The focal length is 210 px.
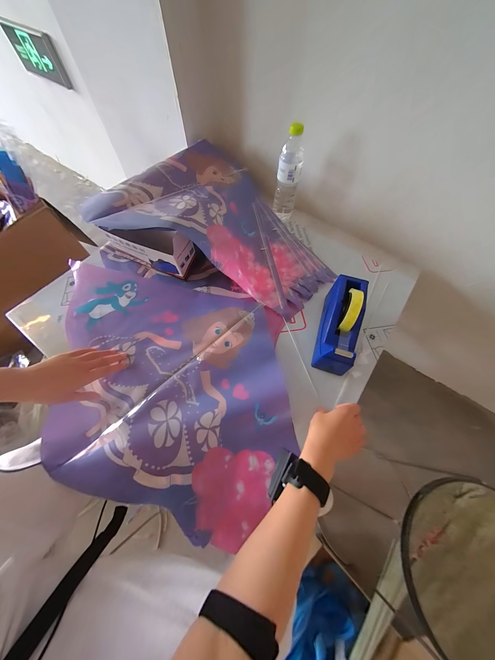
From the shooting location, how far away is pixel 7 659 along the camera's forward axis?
25.2 centimetres

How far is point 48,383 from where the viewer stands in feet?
1.159

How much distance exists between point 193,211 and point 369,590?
45.17 inches

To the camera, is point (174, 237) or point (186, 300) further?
point (186, 300)

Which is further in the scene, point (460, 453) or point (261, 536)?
point (460, 453)

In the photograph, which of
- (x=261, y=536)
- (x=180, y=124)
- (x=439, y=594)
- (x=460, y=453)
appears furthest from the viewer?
(x=180, y=124)

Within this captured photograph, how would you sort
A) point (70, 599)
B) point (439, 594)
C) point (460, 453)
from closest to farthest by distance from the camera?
point (70, 599) → point (439, 594) → point (460, 453)

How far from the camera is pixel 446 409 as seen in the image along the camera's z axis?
0.908 m

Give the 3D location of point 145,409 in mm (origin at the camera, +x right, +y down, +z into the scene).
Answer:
(-204, 159, 423)

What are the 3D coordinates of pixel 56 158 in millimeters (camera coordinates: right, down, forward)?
(-1310, -1174, 1449)

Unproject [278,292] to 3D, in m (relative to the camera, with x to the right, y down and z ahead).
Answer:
(0.079, -0.097, 0.547)

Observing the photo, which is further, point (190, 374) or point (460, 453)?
point (460, 453)

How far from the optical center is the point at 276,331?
51.3cm

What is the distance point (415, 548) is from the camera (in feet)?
1.238

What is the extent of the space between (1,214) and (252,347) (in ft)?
4.060

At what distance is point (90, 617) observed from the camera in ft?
0.980

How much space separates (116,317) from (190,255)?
24.1 centimetres

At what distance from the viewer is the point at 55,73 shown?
0.901m

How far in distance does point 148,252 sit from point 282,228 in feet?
1.252

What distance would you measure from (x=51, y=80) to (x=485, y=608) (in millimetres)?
2103

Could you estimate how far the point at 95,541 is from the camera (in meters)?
0.384

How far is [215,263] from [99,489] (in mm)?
474

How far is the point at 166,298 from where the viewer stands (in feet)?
1.814
